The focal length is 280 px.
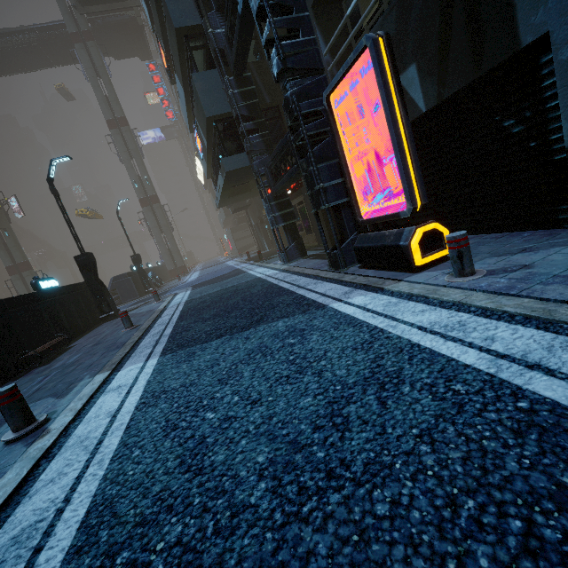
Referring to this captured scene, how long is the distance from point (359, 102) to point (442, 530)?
8114mm

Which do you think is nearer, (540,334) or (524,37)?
(540,334)

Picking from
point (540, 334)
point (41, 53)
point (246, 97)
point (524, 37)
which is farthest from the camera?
point (41, 53)

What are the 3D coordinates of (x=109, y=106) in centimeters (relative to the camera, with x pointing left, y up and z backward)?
(1956, 1996, -3186)

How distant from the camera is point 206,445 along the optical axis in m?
2.13

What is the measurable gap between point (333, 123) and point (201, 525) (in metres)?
5.96

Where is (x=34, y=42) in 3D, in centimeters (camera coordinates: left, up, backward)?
(2741, 2653, -3116)

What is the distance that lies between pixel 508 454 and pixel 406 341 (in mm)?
1326

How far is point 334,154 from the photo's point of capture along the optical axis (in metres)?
5.99

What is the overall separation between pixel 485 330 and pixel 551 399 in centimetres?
90

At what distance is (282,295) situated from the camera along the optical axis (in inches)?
240

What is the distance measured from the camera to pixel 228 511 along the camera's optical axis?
1.54 meters

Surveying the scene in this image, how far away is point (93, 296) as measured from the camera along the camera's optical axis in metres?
12.1

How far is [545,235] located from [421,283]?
1993 mm

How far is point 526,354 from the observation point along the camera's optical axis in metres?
1.95

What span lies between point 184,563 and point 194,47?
13.9 meters

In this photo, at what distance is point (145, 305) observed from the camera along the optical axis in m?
13.8

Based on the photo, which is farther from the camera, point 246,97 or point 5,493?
point 246,97

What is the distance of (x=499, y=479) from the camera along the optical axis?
4.11 ft

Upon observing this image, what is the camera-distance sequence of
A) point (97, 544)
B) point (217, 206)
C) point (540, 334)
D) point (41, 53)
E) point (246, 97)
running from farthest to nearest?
point (41, 53) > point (217, 206) > point (246, 97) > point (540, 334) > point (97, 544)

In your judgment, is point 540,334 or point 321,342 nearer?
point 540,334

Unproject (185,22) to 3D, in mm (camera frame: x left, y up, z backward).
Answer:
(3442, 9174, -9969)

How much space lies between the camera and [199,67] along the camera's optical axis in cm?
1066
